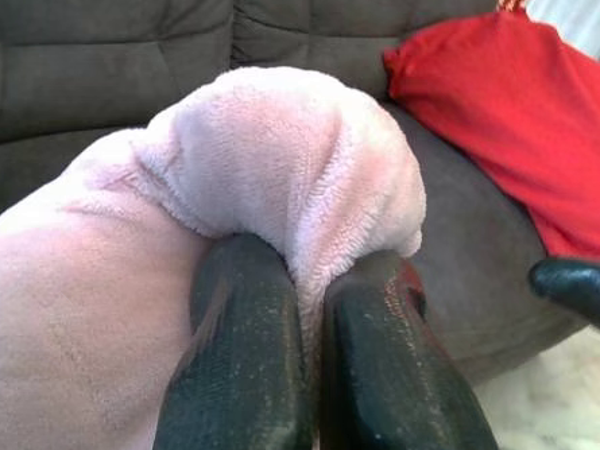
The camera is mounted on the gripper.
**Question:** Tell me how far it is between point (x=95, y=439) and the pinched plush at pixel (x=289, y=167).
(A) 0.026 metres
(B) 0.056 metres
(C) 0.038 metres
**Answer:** B

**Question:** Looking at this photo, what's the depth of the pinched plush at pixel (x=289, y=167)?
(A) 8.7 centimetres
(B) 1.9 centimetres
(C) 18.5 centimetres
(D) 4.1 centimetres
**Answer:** A

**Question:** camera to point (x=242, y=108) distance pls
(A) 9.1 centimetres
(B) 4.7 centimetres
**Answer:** A

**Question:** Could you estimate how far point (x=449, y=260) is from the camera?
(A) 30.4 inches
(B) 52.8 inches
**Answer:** A

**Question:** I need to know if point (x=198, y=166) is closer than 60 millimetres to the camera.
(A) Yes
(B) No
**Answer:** B

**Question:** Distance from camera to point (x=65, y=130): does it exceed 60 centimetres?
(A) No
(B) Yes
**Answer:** B

